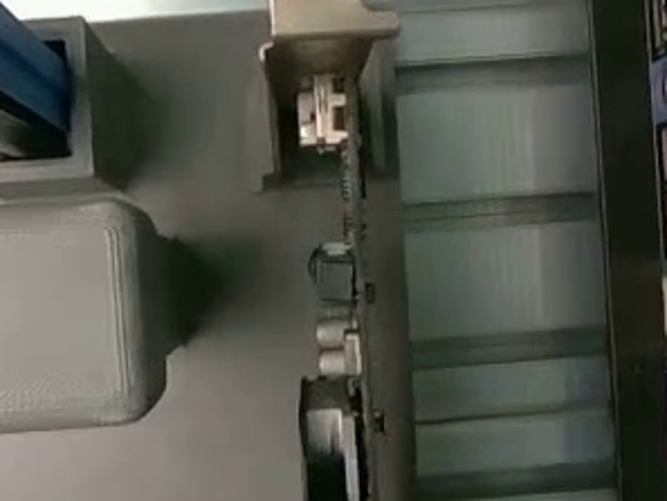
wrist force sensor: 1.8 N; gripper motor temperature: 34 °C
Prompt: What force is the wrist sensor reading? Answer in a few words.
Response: 1.8 N

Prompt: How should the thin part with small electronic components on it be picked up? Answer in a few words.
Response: Gently, by its edges

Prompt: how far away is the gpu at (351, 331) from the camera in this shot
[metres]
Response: 0.174

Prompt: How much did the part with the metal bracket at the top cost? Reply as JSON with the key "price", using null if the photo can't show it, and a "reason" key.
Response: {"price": null, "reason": "I can't tell the price from the photo"}

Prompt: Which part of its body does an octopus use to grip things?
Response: An octopus grips things with the suckers on its arms.

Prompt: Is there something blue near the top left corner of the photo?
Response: Yes, something blue is near the top left corner.

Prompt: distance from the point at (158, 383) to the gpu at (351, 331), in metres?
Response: 0.063

